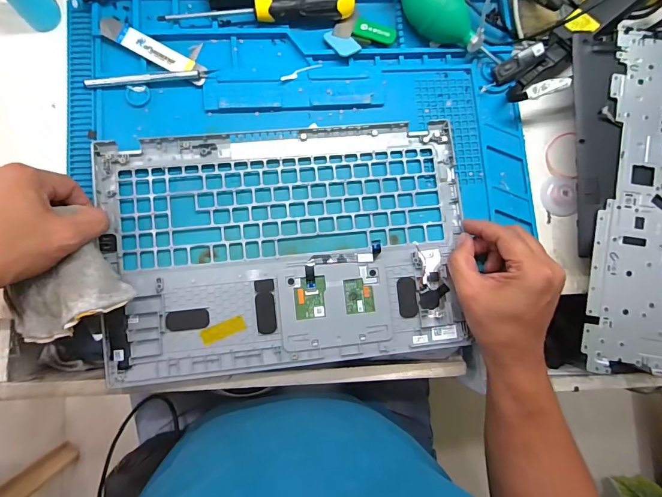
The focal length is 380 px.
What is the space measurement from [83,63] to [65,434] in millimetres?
1069

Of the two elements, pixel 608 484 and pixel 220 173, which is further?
pixel 608 484

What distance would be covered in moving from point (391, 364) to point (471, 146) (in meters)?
0.256

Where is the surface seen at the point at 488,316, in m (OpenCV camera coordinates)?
(0.141, 0.060, 0.338)

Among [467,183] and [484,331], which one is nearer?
[484,331]

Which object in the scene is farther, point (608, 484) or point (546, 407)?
point (608, 484)

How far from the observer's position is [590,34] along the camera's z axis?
15.63 inches

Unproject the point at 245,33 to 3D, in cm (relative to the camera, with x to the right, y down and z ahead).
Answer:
(-9.2, -23.2, 40.9)

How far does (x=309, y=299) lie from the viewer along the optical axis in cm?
38.0

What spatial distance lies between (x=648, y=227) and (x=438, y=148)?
22.1 centimetres

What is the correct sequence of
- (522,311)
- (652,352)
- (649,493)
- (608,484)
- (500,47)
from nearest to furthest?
1. (522,311)
2. (652,352)
3. (500,47)
4. (649,493)
5. (608,484)

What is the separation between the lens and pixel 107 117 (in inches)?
15.20

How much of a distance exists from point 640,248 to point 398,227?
0.785 feet

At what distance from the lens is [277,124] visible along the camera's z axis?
1.306 feet

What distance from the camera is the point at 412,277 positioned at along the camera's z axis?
38.7 centimetres

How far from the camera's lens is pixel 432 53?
16.67 inches

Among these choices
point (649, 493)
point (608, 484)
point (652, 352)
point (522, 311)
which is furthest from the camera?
point (608, 484)

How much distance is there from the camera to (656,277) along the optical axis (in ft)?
1.236

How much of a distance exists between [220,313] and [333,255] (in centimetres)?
12.5

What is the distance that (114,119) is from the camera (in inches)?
15.21

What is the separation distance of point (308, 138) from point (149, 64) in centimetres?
18.2

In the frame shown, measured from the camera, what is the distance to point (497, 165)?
0.415 meters

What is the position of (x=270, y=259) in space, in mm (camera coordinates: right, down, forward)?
(-61, 11, 381)
